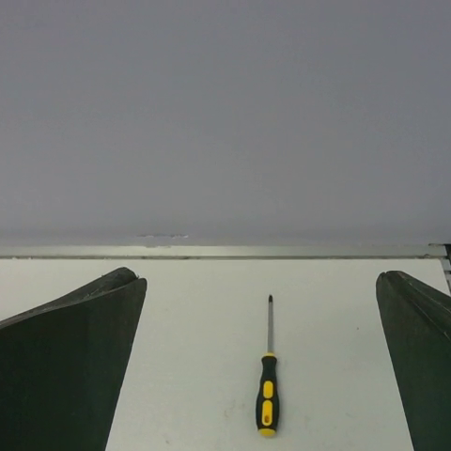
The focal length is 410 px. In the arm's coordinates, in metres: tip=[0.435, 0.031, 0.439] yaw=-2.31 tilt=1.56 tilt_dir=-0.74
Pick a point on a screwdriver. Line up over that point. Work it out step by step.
Screwdriver: pixel (268, 409)
Spot straight below the gripper: below the picture
Offset right in the picture ≈ -0.001 m
Offset up in the picture ≈ 0.062 m
Picture right, in the arm's axes = (cos(yaw), sin(yaw)) = (cos(-2.31), sin(-2.31)) = (-0.674, -0.739)
Picture up, in the arm's axes = (-sin(yaw), cos(yaw)) = (0.739, -0.674)
Move = offset right · picture right + offset up · picture up = -0.001 · (-0.674, -0.739) + 0.062 · (0.739, -0.674) = (0.046, -0.041) m
Target = tip + move = (0.435, 0.031) + (0.046, -0.041) = (0.481, -0.010) m
Distance to move = √(0.046² + (-0.041)²) = 0.062 m
Lined up before the move (within 0.02 m)? 0.062 ≥ 0.02, so no
